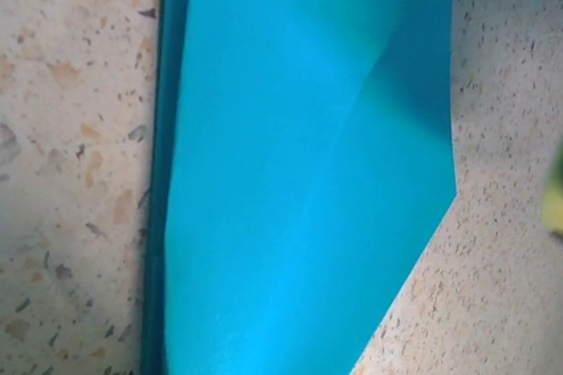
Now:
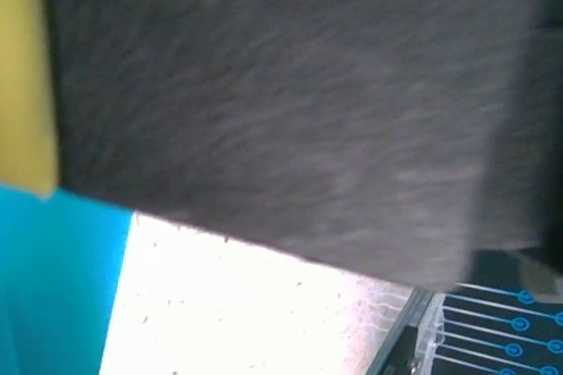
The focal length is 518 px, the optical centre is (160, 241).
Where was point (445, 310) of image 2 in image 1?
out of view
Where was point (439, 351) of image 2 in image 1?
out of view
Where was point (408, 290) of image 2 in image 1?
out of view
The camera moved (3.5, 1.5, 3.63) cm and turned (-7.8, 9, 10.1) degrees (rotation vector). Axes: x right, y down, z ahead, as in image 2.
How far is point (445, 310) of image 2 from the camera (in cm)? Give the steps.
Same point in image 1: out of view, so can't triangulate
Estimated depth ≈ 63.6 cm
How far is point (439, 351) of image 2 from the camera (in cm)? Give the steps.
Same point in image 1: out of view, so can't triangulate
Estimated depth ≈ 64.1 cm
